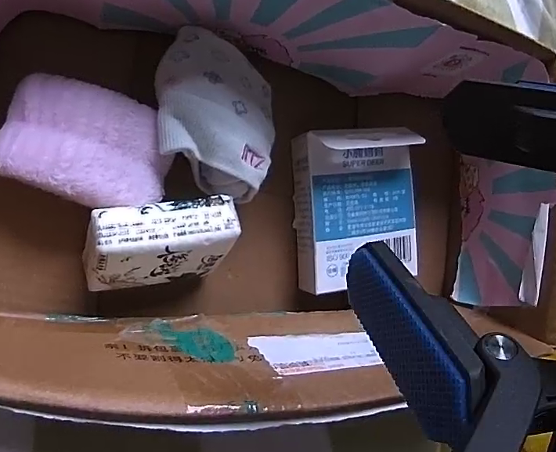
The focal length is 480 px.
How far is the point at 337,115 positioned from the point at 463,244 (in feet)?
0.406

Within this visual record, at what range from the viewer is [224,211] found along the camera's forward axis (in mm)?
211

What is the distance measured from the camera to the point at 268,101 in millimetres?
242

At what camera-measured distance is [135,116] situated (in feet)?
0.681

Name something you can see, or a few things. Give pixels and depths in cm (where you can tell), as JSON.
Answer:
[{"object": "patterned sock", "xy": [214, 116], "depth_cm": 21.8}, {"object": "cardboard box", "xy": [67, 379]}, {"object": "tissue pack", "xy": [160, 245]}, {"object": "pink towel", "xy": [76, 143], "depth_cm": 19.2}]

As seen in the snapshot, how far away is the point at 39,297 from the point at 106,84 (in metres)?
0.111

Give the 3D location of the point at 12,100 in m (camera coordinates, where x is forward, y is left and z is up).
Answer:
(0.199, 0.126, 0.058)

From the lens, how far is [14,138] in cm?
18.3

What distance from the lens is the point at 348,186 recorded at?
0.257m

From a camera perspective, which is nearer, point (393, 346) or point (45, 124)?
point (393, 346)

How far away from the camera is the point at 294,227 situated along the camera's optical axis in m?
0.264

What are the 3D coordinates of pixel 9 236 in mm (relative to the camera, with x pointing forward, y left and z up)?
(198, 122, -9)

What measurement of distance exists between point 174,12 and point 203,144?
0.066 m

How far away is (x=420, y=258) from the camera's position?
1.010ft

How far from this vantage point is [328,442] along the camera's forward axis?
0.257 metres

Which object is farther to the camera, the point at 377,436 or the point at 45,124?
the point at 377,436

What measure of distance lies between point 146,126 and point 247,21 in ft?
0.235

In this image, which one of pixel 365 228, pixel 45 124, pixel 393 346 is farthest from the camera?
pixel 365 228
